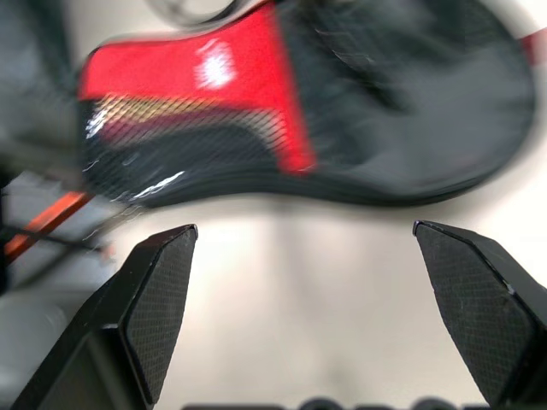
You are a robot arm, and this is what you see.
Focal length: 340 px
[request] Depth estimate for the surface at x=272, y=289, please.
[reply] 7.0 inches.
[request] How much more distant from the viewpoint is the surface at x=168, y=121 than the surface at x=517, y=264?
[reply] 5.0 inches.
[request] The surface at x=113, y=200 and the surface at x=175, y=117: distance?
[reply] 2.4 inches.
[request] Can you tell how far the surface at x=113, y=200 is from the camera?
[reply] 7.6 inches.
[request] As seen in the photo, which lies farther from the camera: the surface at x=518, y=334 or the surface at x=273, y=229?
[reply] The surface at x=273, y=229.
[request] How distant is the surface at x=273, y=229 from the surface at x=517, y=264?
[reply] 5.2 inches.
[request] depth from camera for the surface at x=175, y=117
[reply] 7.8 inches.
